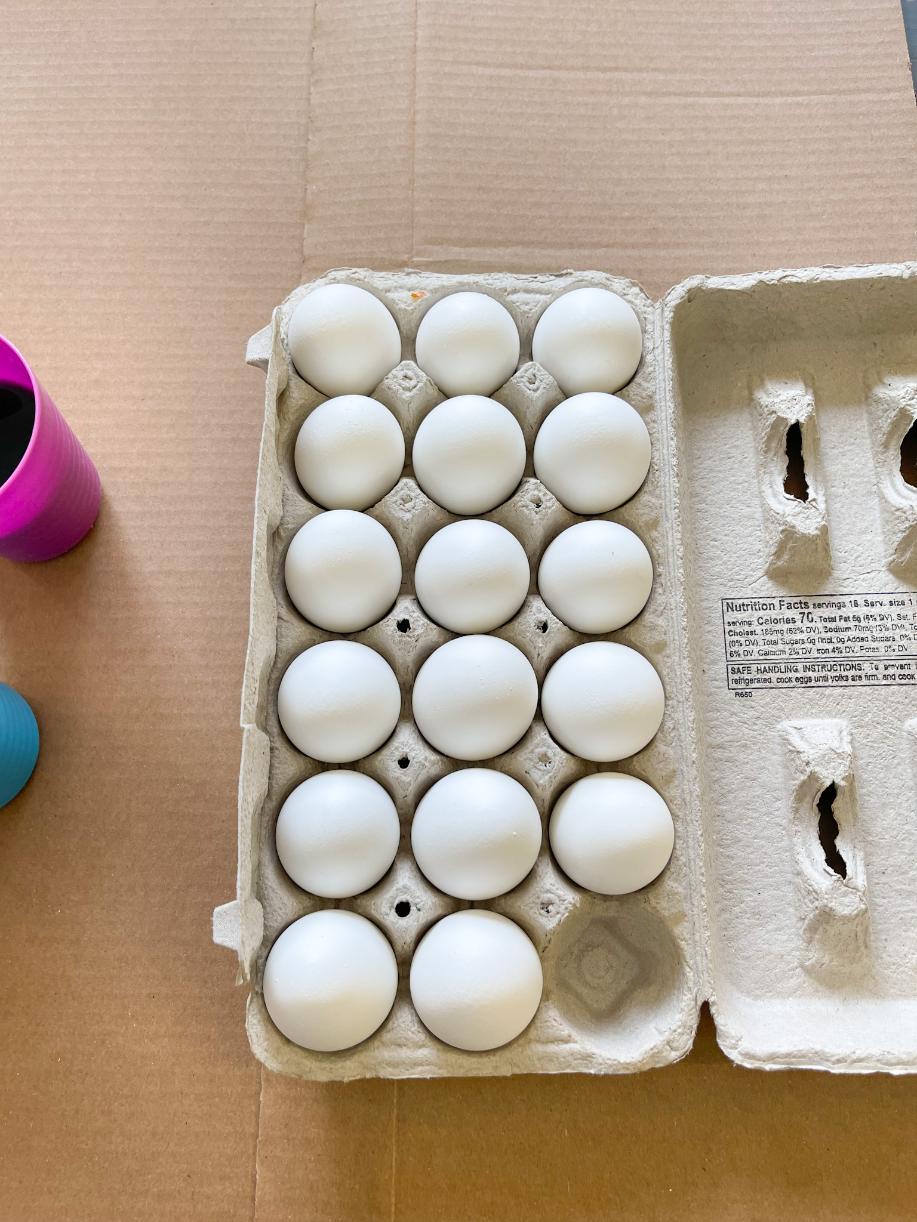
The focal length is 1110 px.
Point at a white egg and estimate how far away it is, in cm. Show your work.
Pixel: (330, 980)
Opposite edges: (304, 1048), (354, 913)
Span in pixels = sqrt((354 - 304)**2 + (1048 - 913)**2) = 144 px
True span ~ 4.5 cm
Depth = focal length * true span / span in pixels = 1110 * 4.5 / 144 = 34.7 cm
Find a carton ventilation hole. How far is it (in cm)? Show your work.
Pixel: (830, 832)
Opposite edges: (828, 786), (839, 876)
Span in pixels = sqrt((839 - 828)**2 + (876 - 786)**2) = 91 px
True span ~ 3.3 cm
Depth = focal length * true span / span in pixels = 1110 * 3.3 / 91 = 40.3 cm
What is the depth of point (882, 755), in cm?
40.2
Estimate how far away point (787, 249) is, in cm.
46.4
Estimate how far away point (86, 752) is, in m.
0.426
